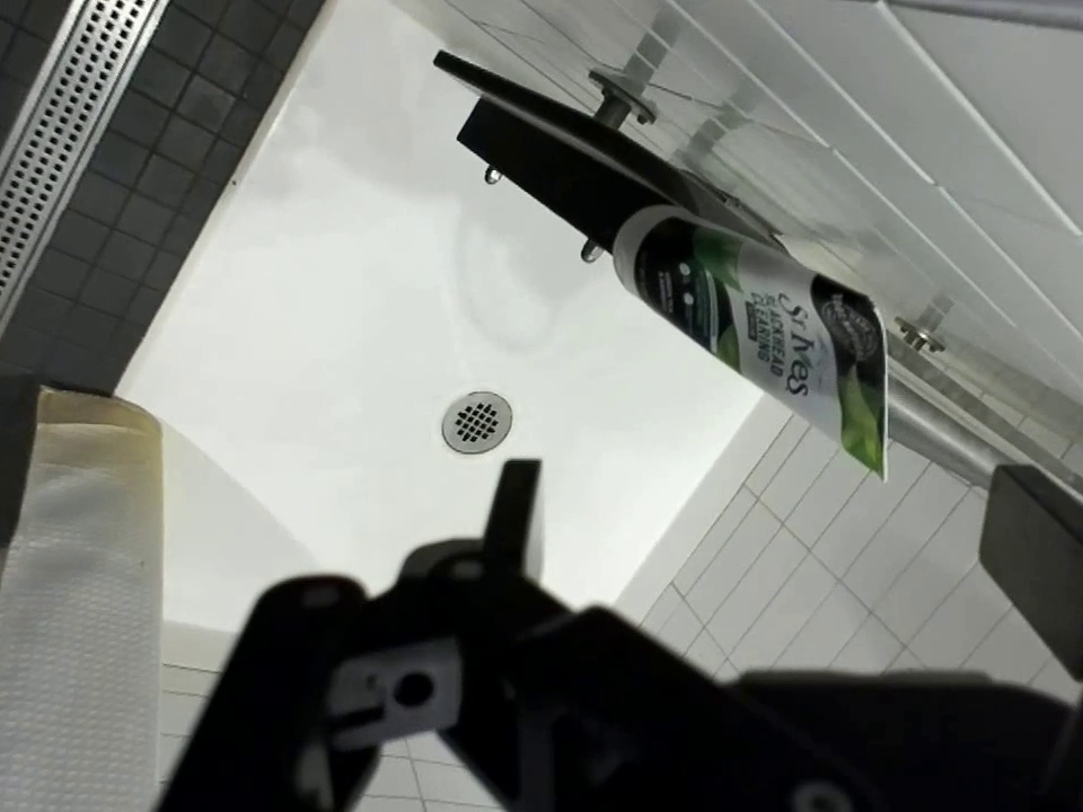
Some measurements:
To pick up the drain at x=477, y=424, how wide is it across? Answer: 11.7 centimeters or so.
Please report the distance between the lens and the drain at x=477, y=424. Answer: Looks like 136.3 centimeters.
